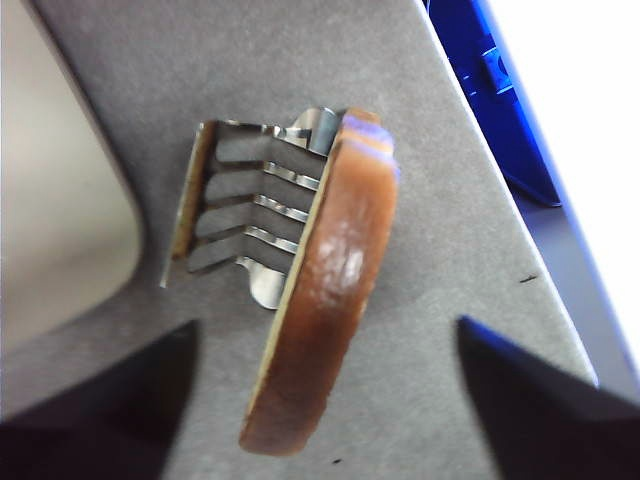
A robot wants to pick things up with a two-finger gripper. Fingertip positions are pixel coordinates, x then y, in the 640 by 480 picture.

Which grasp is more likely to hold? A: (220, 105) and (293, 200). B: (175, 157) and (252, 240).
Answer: B

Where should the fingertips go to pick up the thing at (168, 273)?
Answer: [[181, 177], [244, 228]]

